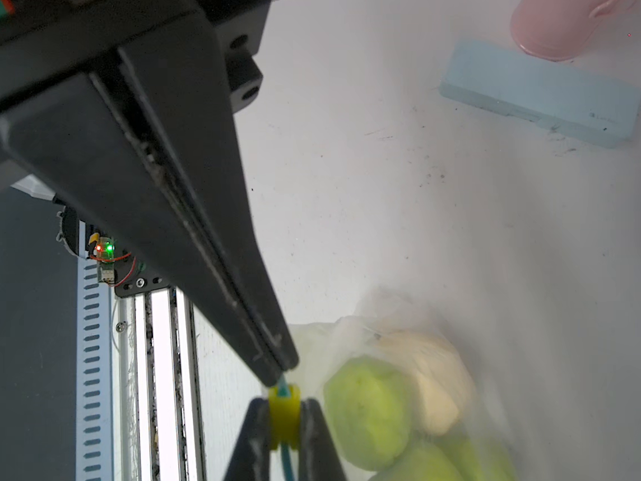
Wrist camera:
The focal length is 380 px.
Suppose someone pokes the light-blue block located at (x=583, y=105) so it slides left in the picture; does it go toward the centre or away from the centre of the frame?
Toward the centre.

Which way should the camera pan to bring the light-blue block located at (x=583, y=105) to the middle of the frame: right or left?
Right.

